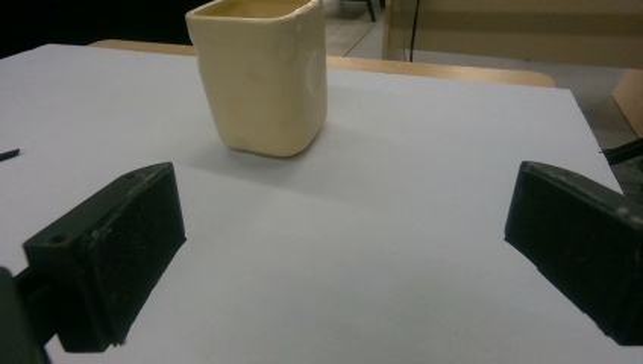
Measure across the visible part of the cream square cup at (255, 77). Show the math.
True size ≈ 9.7 cm
Edges: (202, 80), (325, 74)
Size in pixels = √((325 - 202)² + (80 - 74)²) = 123 px
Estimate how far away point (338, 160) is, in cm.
27.8
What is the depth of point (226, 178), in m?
0.265
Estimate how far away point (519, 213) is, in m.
0.086
